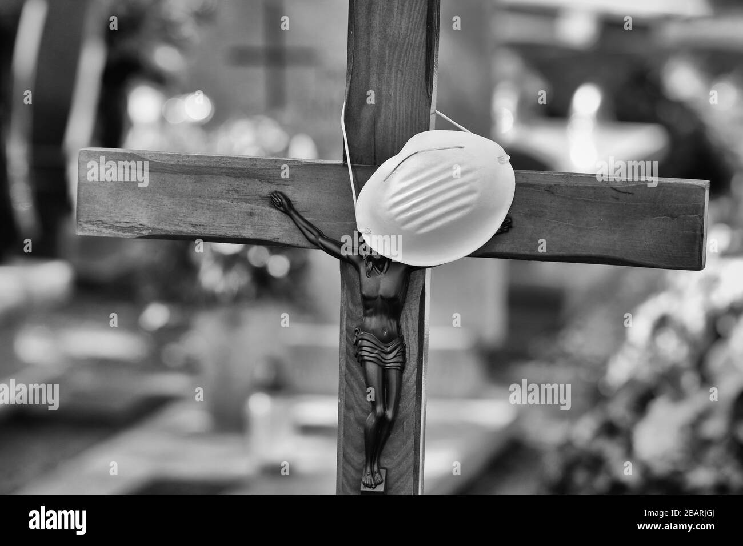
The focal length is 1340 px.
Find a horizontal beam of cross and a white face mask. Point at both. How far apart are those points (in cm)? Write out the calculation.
Horizontal beam of cross: at (327, 207), depth ≈ 108.1 cm
White face mask: at (436, 198), depth ≈ 98.9 cm
Offset across the image ≈ 8.4 cm
Depth offset = 108.1 - 98.9 = 9.2 cm
Total distance = sqrt(offset across the image^2 + depth offset^2) = sqrt(8.4^2 + 9.2^2) = 12.5 cm
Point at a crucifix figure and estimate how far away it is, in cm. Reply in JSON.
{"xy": [371, 331], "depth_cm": 105.2}
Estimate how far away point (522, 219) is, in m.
1.067
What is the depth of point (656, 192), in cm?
105.6
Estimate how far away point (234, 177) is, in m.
1.082
